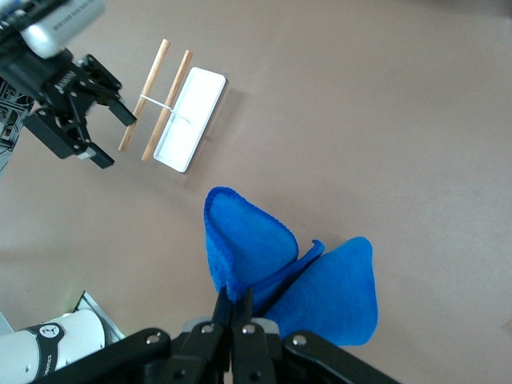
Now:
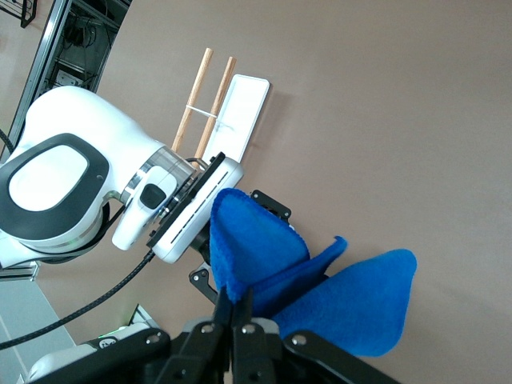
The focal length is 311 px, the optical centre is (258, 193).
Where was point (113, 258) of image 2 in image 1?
[60, 244]
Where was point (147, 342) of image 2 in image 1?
on the gripper
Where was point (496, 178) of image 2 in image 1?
[415, 182]
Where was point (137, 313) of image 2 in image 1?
[82, 299]
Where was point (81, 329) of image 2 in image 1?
[19, 314]
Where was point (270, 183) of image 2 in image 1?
[221, 176]
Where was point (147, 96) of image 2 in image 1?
hidden
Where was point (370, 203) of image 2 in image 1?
[310, 199]
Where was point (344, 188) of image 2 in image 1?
[288, 184]
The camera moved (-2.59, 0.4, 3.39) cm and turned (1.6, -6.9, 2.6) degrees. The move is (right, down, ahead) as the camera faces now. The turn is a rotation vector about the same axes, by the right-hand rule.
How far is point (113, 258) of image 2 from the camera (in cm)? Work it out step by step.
Match in image 1: (60, 244)
Lens distortion: small
With the camera's turn undone = (60, 244) rotated by (-1.6, 6.9, -2.6) degrees = (111, 257)
Shift in x = 111 - 113 = -2 px, too small to triangulate
Depth ≈ 90.3 cm
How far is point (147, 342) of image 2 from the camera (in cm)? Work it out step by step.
Match in image 1: it moves with the camera, so can't triangulate
Depth ≈ 10.7 cm
